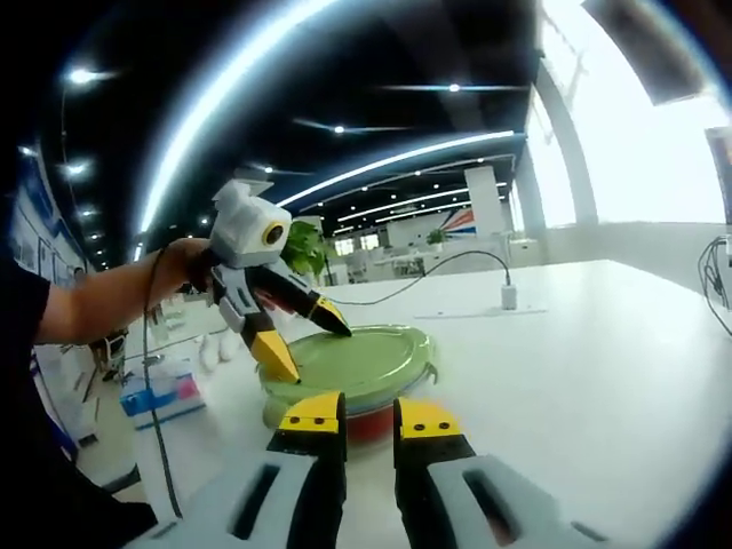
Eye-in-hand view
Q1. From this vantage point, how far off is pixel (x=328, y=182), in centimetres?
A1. 461.7

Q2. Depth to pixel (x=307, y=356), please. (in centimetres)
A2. 22.9

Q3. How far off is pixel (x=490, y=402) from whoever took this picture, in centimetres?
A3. 20.3

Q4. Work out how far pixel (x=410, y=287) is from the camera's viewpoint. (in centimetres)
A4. 94.5

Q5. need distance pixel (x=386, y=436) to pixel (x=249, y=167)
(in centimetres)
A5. 453.6

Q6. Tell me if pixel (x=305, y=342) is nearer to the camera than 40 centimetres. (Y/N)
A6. Y.

